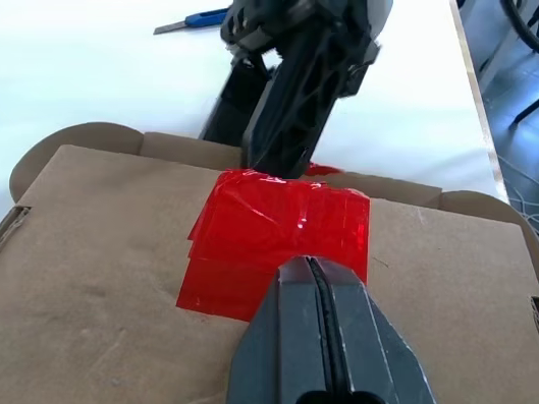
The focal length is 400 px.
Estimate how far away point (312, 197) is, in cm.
12.3
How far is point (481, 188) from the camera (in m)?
0.245
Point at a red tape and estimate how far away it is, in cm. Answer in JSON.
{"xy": [271, 238], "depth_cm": 11.3}
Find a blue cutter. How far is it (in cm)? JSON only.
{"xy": [194, 19], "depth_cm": 32.6}
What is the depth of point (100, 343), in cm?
9.4
